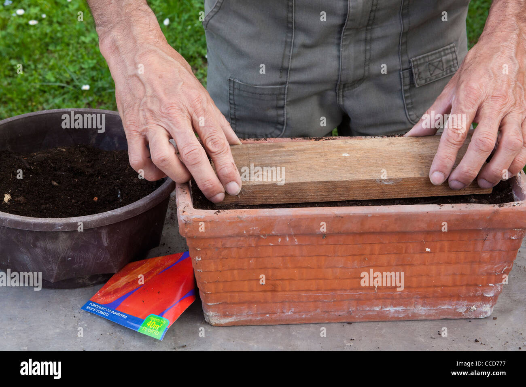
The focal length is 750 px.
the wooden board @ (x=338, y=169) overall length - 25.6 cm
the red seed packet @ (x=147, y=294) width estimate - 8.5 cm
